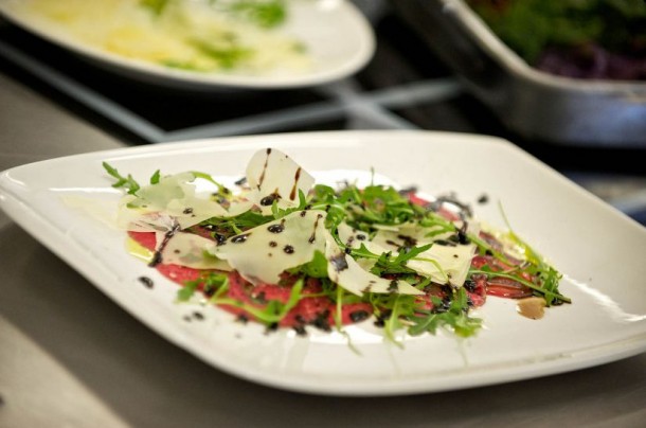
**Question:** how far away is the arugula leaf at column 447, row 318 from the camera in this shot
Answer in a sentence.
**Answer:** The camera is 47.7 centimeters from the arugula leaf at column 447, row 318.

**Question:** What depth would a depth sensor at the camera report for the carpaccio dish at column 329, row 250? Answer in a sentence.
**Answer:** The depth is 48.1 centimeters.

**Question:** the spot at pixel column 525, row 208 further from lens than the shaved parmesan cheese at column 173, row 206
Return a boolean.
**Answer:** True

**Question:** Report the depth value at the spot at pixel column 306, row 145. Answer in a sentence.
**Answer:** I'd say 60.7 centimeters.

